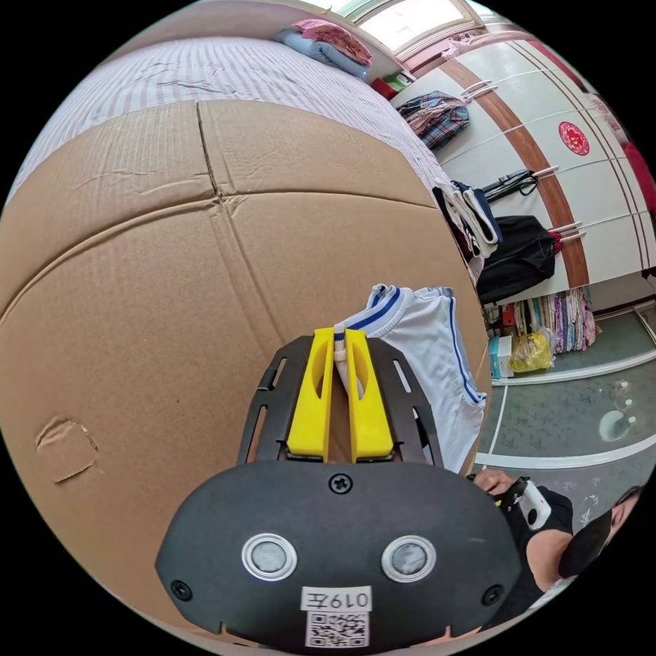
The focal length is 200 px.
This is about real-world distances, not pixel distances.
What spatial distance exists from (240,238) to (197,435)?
23.6 cm

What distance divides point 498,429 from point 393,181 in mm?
2554

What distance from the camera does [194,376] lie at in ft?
0.576

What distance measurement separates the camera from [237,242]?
0.222 m

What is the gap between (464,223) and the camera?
0.765 metres

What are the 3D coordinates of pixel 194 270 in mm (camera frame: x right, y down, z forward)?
(-151, -65, 190)

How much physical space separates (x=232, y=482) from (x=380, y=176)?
0.672m

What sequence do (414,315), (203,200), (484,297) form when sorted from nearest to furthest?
(203,200) → (414,315) → (484,297)

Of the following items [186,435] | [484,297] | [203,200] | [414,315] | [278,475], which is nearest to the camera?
[278,475]

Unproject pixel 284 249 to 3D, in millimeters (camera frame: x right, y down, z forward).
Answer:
(-61, -108, 257)

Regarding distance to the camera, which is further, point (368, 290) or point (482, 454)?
point (482, 454)

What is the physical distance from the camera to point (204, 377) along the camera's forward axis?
0.181 metres

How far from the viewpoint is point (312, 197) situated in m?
0.304

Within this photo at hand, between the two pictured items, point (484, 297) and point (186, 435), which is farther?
point (484, 297)

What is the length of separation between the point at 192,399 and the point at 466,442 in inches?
29.10

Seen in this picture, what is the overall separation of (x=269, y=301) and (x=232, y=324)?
5.3cm

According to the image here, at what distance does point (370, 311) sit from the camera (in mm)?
284

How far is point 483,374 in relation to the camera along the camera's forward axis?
681 mm

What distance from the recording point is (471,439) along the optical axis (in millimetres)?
508

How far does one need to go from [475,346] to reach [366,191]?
0.665 meters

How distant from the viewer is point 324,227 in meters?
0.305

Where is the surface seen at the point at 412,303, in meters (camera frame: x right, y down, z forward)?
(0.155, -0.045, 0.342)

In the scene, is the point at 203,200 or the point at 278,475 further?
the point at 203,200
